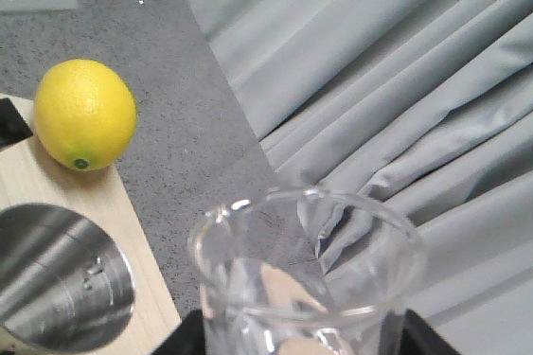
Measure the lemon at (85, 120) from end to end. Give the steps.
Real span ≈ 7.6 cm
Edges: (85, 60), (85, 169)
Apparent span = 169 - 60 = 109 px
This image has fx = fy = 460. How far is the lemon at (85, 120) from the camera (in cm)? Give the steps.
Depth = focal length · real span / apparent span = 460 · 7.6 / 109 = 32.1 cm
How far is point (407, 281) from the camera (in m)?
0.136
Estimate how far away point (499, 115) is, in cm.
54.7
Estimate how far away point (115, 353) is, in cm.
29.2
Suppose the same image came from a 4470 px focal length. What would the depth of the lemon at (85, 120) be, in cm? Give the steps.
Depth = focal length · real span / apparent span = 4470 · 7.6 / 109 = 311.7 cm
